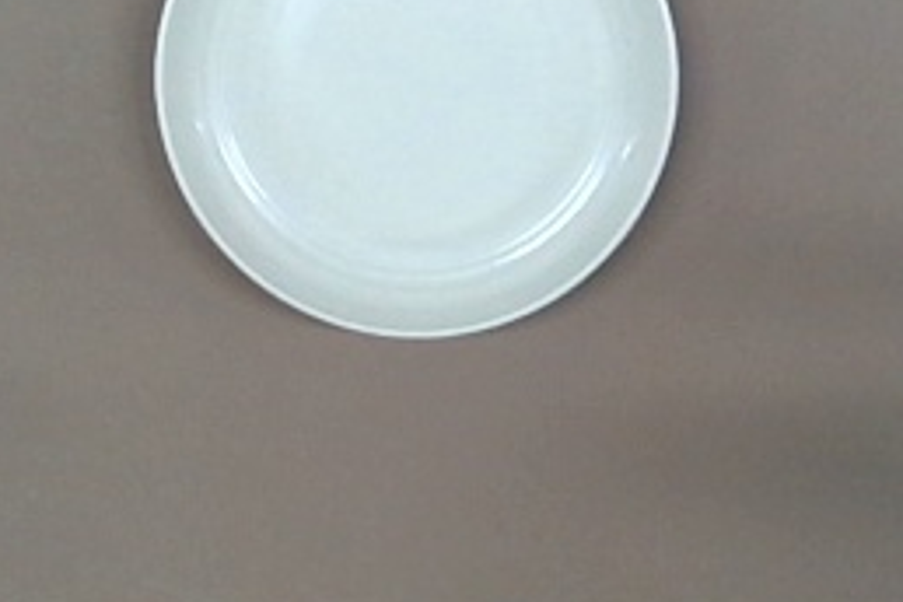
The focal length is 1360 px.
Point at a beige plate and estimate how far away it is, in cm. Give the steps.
Pixel: (418, 75)
Edge pixels: (155, 78), (680, 78)
Size in pixels = 680 - 155 = 525 px
Physical size ≈ 19.9 cm
Depth = focal length * physical size / size in pixels = 1360 * 19.9 / 525 = 51.6 cm
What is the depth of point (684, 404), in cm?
56.5
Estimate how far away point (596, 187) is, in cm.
53.3
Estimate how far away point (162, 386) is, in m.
0.561
